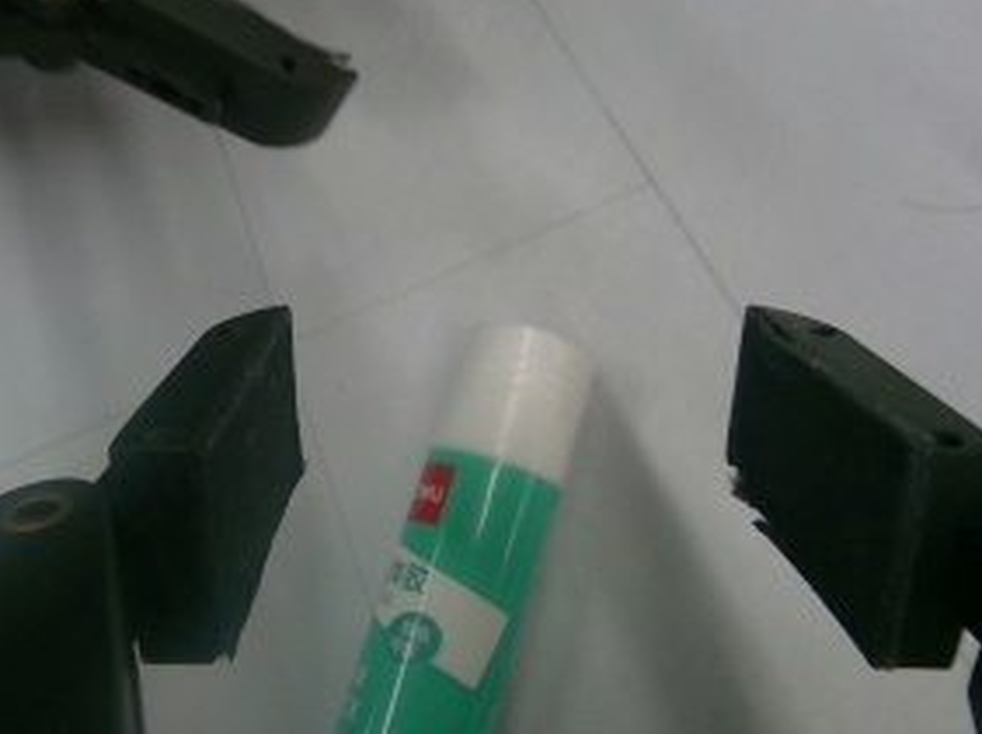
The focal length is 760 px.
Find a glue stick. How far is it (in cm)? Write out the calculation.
Location: (461, 568)
Opposite edges: (407, 521), (534, 559)
Size in the image = sqrt((534 - 407)^2 + (559 - 521)^2) = 133 px
Physical size: about 2.2 cm
Depth = focal length * physical size / size in the image = 760 * 2.2 / 133 = 12.6 cm
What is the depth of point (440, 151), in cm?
18.7
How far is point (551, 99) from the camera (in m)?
0.19
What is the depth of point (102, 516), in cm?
6.5
